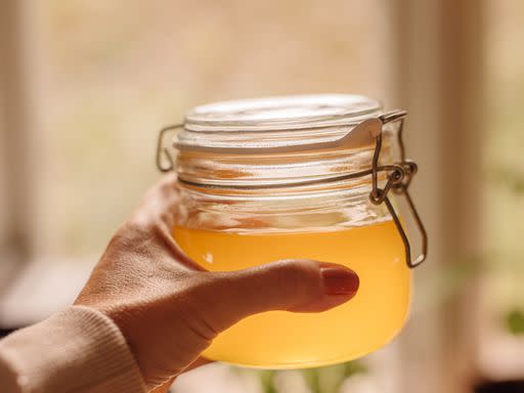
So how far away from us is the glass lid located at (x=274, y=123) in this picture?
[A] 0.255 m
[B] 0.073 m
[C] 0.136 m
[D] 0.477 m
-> D
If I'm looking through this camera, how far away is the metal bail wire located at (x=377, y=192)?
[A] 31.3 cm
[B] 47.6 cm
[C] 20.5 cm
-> B
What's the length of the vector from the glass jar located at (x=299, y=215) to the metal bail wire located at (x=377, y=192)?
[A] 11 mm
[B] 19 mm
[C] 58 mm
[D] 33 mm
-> D
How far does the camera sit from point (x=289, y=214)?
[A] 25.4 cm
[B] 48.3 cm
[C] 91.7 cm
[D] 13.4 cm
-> B
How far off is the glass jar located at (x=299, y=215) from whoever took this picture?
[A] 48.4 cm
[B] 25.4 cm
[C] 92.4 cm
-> A
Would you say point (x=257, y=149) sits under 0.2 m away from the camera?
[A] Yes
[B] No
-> B
